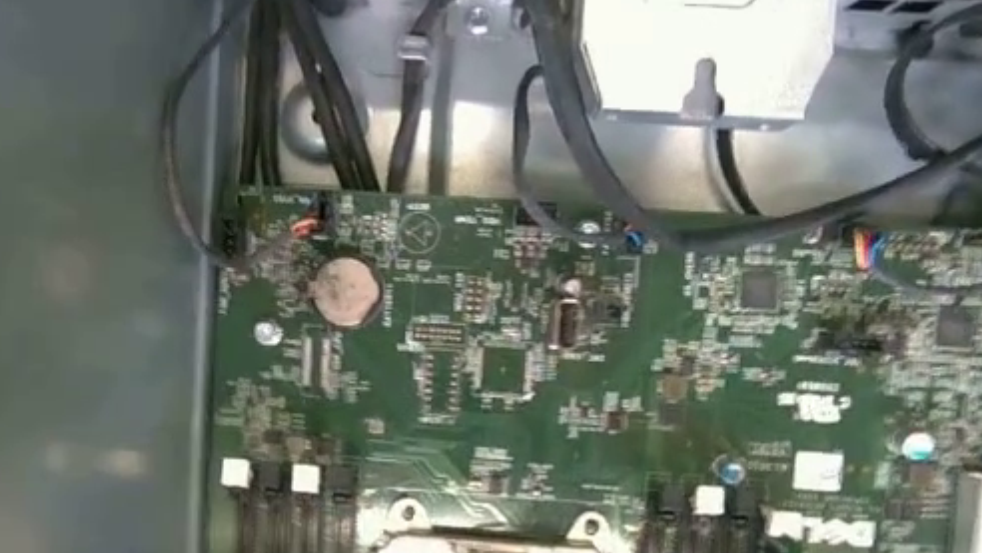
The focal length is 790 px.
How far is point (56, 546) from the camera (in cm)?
15.9
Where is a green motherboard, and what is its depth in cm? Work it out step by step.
Location: (773, 420)
Opposite edges: (216, 448), (962, 509)
Size in the image = sqrt((962 - 216)^2 + (509 - 448)^2) = 748 px
Actual size ≈ 22.8 cm
Distance from the camera = focal length * actual size / size in the image = 790 * 22.8 / 748 = 24.1 cm
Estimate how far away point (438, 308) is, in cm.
24.1
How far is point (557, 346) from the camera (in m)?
0.239
